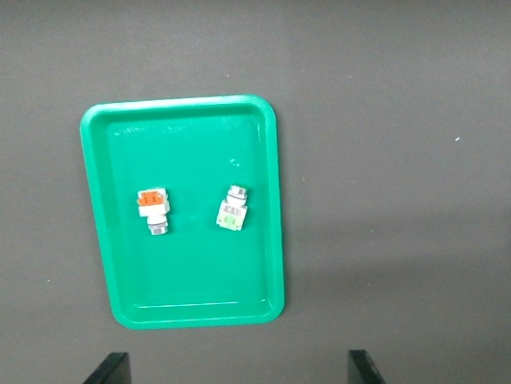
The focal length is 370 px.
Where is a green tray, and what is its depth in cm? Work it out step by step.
Pixel: (202, 273)
Opposite edges: (176, 99), (190, 326)
Apparent span = sqrt((190 - 176)^2 + (326 - 99)^2) = 227 px
Physical span ≈ 33.2 cm
Distance = focal length * physical span / apparent span = 370 * 33.2 / 227 = 54.1 cm
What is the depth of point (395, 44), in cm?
49.8
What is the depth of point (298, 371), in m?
0.627
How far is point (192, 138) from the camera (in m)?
0.527
